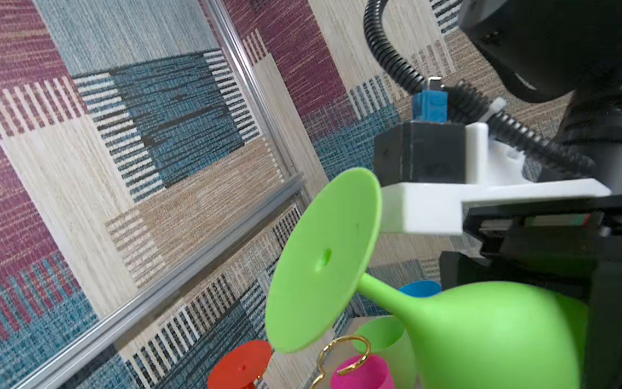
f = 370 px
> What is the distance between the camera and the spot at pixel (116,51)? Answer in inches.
24.9in
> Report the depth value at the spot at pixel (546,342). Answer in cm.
15.5cm
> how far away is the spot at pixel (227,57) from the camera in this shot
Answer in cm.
88.2cm
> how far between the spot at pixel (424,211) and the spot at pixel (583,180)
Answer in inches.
2.8in
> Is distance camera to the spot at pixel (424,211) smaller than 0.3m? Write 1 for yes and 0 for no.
1
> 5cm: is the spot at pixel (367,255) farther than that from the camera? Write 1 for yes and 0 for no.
1
